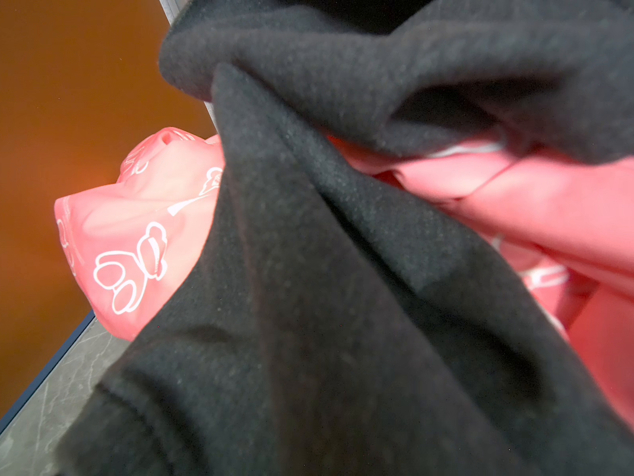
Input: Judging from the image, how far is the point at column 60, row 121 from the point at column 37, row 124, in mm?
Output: 19 mm.
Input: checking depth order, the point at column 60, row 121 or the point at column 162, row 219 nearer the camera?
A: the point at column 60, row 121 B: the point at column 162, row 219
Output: B: the point at column 162, row 219
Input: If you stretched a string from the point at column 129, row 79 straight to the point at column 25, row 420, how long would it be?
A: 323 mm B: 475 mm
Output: A: 323 mm
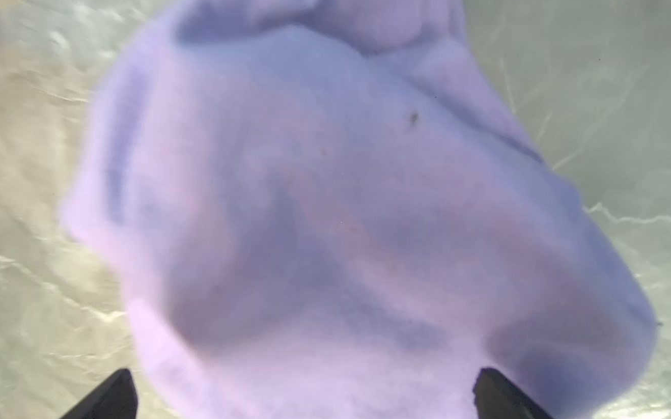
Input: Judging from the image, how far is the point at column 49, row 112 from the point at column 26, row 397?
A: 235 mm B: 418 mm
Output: A: 235 mm
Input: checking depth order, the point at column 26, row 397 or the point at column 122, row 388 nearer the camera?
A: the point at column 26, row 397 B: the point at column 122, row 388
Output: B: the point at column 122, row 388
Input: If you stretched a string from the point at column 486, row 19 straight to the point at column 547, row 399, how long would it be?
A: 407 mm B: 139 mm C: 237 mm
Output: B: 139 mm
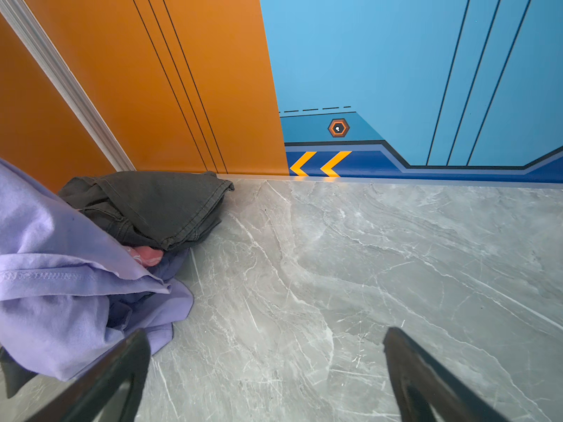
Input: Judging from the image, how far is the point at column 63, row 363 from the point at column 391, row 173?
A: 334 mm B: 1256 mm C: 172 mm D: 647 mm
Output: D: 647 mm
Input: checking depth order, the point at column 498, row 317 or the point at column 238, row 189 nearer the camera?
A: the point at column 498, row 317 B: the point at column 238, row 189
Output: A: the point at column 498, row 317
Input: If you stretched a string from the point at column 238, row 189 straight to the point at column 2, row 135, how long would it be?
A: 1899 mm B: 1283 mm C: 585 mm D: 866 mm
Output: C: 585 mm
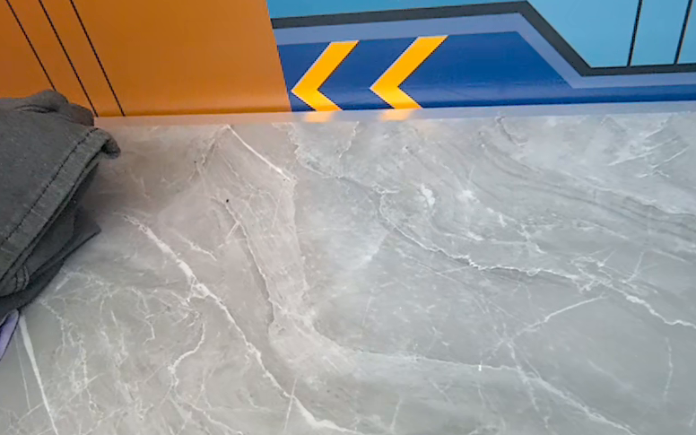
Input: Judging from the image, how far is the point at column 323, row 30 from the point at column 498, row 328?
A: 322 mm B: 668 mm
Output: A: 322 mm
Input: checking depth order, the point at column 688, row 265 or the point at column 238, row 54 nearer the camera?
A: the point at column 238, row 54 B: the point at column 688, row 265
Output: B: the point at column 688, row 265
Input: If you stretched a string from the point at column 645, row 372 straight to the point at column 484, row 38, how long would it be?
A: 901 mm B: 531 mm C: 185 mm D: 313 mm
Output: D: 313 mm
